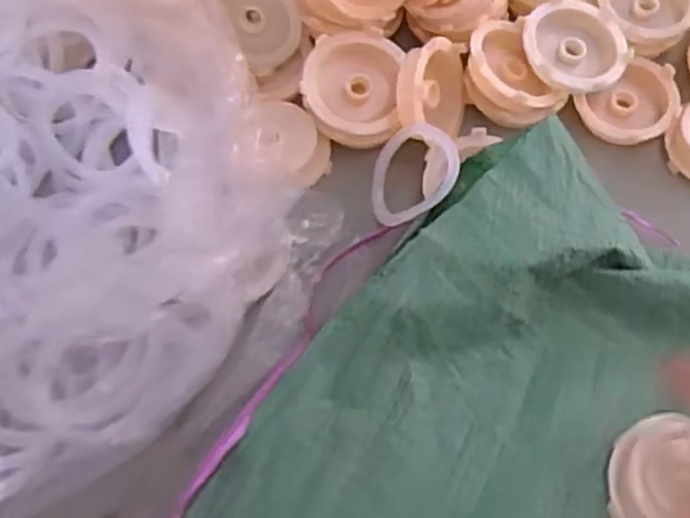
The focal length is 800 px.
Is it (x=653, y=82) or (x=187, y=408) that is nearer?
(x=187, y=408)

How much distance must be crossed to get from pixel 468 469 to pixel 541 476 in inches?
1.26

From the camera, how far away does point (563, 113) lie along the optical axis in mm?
420

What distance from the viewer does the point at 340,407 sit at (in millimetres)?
364

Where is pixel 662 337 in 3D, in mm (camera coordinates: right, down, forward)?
(149, 38, 363)

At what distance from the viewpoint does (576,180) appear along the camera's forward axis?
1.189 ft

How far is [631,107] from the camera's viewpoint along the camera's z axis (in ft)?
1.39

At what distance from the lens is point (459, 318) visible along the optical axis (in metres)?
0.36

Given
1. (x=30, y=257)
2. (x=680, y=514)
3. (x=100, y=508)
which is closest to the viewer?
(x=680, y=514)

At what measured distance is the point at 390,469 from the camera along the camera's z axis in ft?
1.18

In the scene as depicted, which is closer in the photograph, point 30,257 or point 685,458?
point 685,458

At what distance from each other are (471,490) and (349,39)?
0.23m

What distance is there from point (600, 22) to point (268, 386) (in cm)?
26.0

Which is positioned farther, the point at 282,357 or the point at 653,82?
the point at 653,82

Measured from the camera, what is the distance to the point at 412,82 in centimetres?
39.1

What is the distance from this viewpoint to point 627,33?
1.377 feet

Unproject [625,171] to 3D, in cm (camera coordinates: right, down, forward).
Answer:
(15.1, -4.7, 41.0)

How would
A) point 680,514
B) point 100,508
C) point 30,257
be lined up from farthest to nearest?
point 30,257, point 100,508, point 680,514

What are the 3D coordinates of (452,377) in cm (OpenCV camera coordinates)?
(5.0, 5.4, 36.9)

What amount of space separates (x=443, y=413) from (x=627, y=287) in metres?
0.10

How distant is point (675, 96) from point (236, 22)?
245 mm

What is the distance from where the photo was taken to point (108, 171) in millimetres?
424

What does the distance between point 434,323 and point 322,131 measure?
12.5cm
